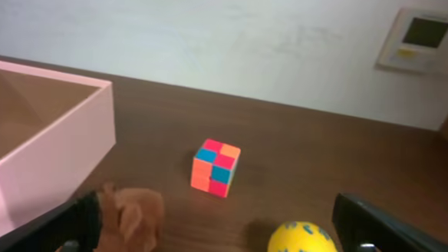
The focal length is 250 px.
> Picture the gripper moving 4 centimetres forward the way it points: would its fingertips end up short of the ball? Answer yes or no.
yes
> is the ball left or right of the cube at 216,157 in this picture?
right
> With respect to the camera, is the ball moved farther or closer when it's brought to the cube at 216,157?
farther
> If the robot picked up the ball and carried it over to the cube at 216,157, would it move up or down in the image?
up
